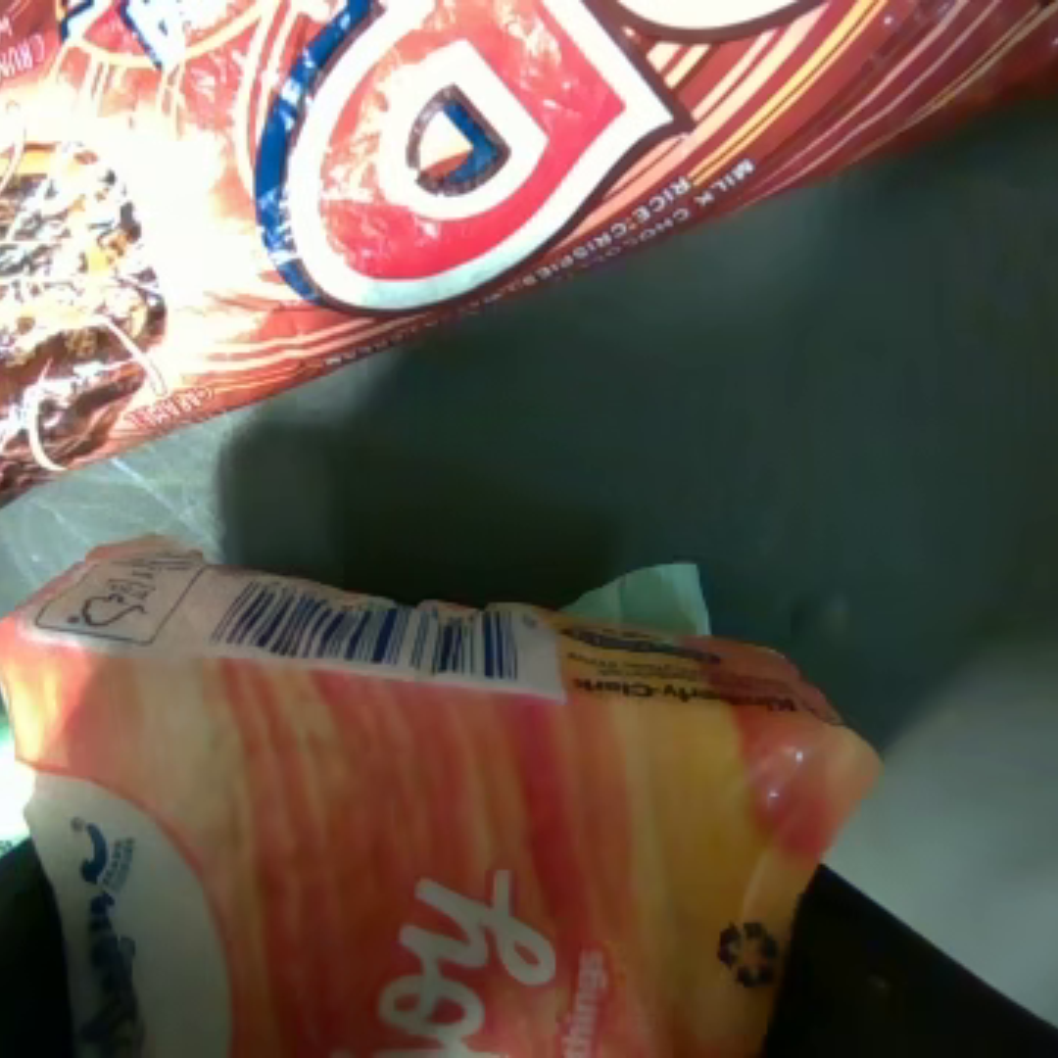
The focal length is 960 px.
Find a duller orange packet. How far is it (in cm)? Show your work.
Location: (433, 827)
Opposite edges: (33, 797), (859, 797)
Apparent size = 859 - 33 = 826 px
Physical size ~ 6.3 cm
Depth = focal length * physical size / apparent size = 960 * 6.3 / 826 = 7.3 cm
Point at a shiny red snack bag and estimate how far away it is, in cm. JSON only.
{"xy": [133, 204], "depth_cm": 8.6}
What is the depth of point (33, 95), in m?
0.083
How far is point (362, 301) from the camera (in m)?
0.087
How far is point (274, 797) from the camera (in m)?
0.071
